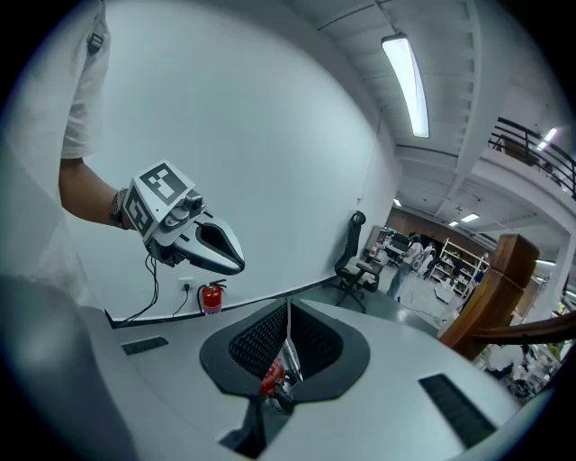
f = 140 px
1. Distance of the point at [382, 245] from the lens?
96.7 in.
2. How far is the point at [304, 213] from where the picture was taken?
44.5 in.
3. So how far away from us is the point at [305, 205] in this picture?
43.3 in.
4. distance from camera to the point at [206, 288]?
30.1 in.
